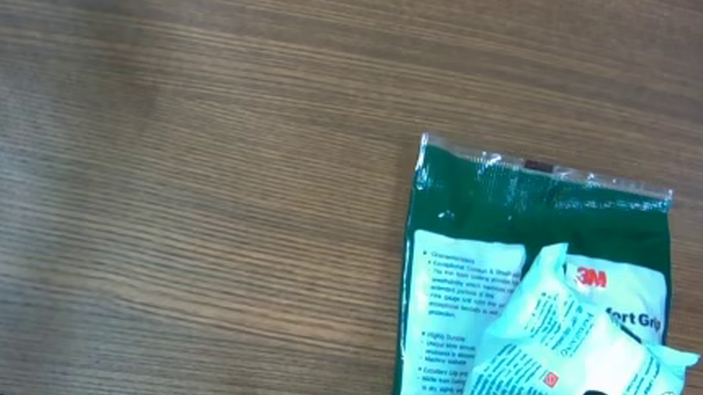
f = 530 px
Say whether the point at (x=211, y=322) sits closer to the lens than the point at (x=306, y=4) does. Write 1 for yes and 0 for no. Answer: 1
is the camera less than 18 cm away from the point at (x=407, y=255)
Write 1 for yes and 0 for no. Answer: 0
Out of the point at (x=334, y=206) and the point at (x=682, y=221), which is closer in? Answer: The point at (x=334, y=206).
